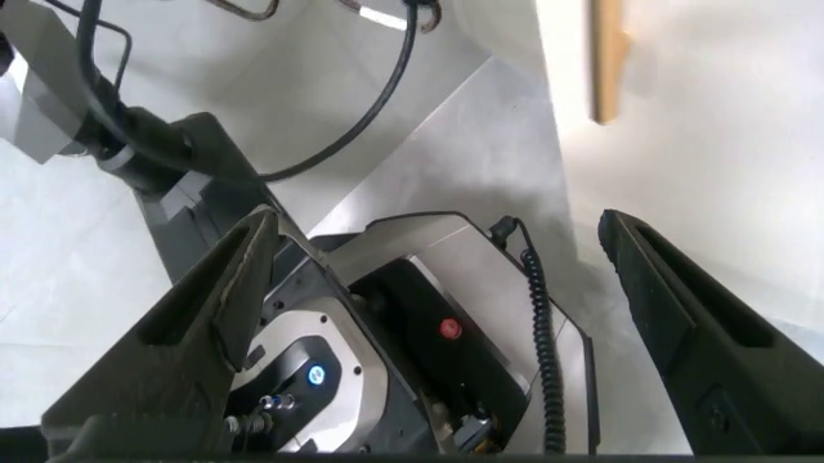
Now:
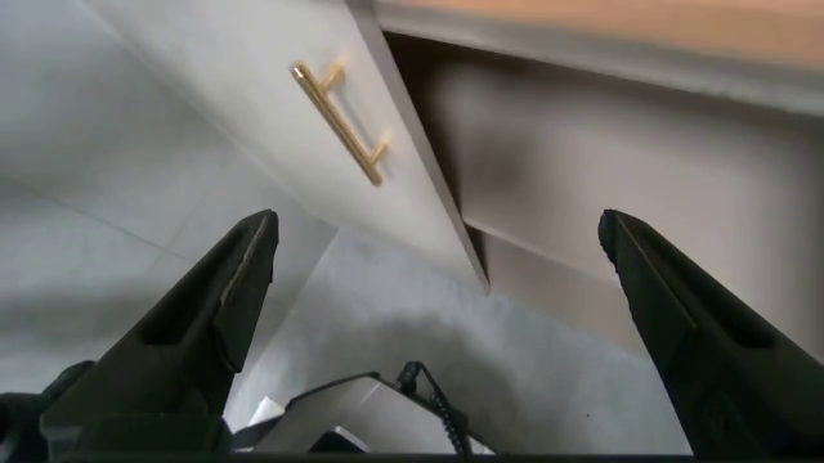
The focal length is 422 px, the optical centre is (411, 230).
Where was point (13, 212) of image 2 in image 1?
out of view
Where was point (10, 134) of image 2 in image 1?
out of view
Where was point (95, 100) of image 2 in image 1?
out of view
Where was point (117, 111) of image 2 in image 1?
out of view
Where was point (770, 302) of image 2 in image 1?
out of view
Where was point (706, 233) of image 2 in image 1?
out of view
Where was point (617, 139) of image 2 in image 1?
out of view
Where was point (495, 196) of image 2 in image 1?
out of view
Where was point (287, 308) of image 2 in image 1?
[409, 131]
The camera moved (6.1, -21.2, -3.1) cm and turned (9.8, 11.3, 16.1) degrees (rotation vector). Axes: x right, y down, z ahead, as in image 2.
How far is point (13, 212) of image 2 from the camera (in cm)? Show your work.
Same point in image 1: out of view, so can't triangulate
Estimated depth ≈ 50.7 cm
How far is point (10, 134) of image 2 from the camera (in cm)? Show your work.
Same point in image 1: out of view, so can't triangulate
Estimated depth ≈ 47.5 cm
